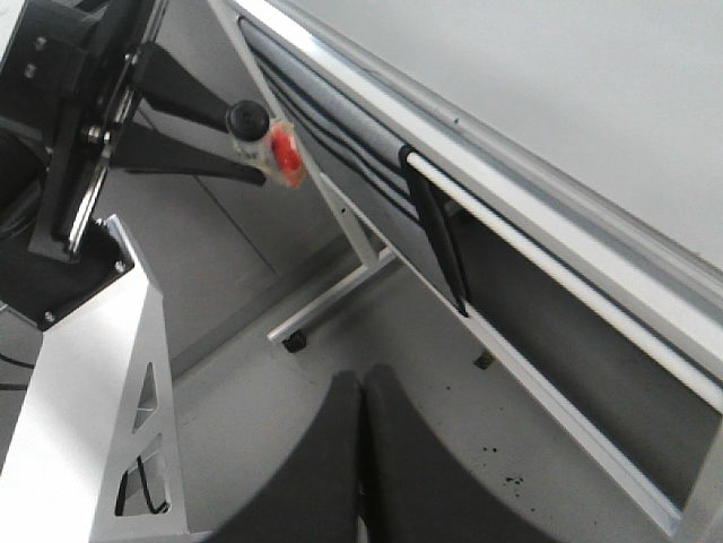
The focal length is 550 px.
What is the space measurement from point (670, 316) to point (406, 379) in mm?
971

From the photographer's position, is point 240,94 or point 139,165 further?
point 240,94

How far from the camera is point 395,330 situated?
1298 mm

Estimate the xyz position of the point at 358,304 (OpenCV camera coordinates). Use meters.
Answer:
(-0.019, 0.112, 1.379)

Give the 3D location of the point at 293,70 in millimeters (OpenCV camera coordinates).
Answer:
(-88, -226, 665)

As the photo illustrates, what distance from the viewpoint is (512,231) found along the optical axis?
1.270ft

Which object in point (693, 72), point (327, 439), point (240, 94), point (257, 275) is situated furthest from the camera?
point (257, 275)

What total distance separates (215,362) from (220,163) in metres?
1.26

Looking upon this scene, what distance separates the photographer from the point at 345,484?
72 millimetres

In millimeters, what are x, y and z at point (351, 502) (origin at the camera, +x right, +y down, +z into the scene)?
(-2, 30, 68)

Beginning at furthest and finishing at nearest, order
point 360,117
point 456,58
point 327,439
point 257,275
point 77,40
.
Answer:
point 257,275 → point 360,117 → point 456,58 → point 77,40 → point 327,439

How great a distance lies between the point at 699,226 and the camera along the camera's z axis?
0.23 metres

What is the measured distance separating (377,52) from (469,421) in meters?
0.86

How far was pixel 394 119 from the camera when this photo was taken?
1.429 feet

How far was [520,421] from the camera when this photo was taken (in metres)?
1.04

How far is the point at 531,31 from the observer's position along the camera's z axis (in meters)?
0.24

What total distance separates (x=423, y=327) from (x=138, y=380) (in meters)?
0.86

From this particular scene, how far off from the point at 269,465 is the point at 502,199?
1048 millimetres

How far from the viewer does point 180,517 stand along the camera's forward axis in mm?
543

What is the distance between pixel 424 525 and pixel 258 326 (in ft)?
4.69

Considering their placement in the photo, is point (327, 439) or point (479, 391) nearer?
point (327, 439)

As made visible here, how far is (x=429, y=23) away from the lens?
31.6 cm

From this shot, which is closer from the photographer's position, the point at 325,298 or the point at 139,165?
the point at 139,165
